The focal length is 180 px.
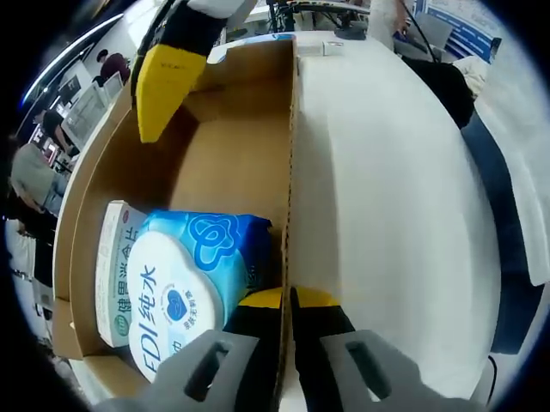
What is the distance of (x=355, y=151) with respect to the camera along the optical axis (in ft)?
0.54

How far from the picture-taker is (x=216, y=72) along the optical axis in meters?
0.13

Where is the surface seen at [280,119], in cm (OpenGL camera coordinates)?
(-0.5, 9.9, -18.8)

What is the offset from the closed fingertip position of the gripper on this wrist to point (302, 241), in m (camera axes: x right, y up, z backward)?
(0.016, 0.024, -0.014)

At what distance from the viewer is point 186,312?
0.07 m

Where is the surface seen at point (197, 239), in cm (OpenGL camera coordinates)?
(-4.8, -1.7, -9.0)

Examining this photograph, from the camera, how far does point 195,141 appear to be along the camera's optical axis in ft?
0.64

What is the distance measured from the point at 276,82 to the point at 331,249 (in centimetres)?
16.4

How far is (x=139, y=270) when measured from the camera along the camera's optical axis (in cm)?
7.7

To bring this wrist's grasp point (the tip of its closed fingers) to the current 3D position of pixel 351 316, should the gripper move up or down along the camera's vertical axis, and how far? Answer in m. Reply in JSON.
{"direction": "down", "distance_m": 0.032}

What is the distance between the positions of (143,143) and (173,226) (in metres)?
0.11

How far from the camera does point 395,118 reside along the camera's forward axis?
17.7 centimetres

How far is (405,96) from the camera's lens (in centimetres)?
19.6

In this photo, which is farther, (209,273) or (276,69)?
(276,69)

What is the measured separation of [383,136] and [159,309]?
24.3cm

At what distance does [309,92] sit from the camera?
0.685ft

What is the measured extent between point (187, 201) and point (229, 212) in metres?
0.05

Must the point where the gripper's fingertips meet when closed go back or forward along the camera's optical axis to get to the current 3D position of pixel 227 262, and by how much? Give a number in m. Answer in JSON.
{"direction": "back", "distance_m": 0.041}

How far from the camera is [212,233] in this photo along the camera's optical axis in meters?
0.09

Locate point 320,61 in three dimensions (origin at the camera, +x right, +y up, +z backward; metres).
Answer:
(0.067, 0.272, -0.250)

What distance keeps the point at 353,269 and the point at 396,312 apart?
0.182 ft

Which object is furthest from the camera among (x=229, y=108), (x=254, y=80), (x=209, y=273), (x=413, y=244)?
(x=229, y=108)

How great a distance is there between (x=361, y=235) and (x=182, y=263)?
126mm

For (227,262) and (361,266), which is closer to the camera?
(227,262)

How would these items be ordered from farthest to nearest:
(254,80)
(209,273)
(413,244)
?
1. (254,80)
2. (413,244)
3. (209,273)

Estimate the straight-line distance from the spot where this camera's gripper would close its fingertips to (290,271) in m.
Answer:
0.01

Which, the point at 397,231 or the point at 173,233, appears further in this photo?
the point at 397,231
